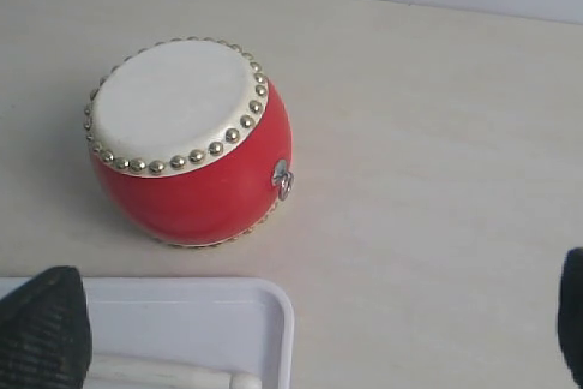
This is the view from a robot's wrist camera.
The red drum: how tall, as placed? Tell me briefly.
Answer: It's 10.8 centimetres tall.
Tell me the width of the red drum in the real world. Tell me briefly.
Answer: I'd estimate 12.9 centimetres.
